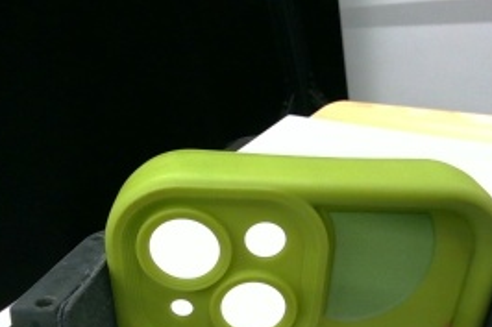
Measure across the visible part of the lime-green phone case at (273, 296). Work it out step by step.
Real size ~ 7.4 cm
Opposite edges: (115, 296), (491, 296)
Size in the image = 491 - 115 = 376 px
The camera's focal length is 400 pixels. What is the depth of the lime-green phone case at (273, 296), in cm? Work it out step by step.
Distance = focal length * real size / size in the image = 400 * 7.4 / 376 = 7.9 cm
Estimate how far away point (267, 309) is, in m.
0.079
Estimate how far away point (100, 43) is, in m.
1.024
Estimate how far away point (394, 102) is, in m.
1.649
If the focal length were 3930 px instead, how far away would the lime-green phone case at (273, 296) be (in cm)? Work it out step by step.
Distance = focal length * real size / size in the image = 3930 * 7.4 / 376 = 77.3 cm
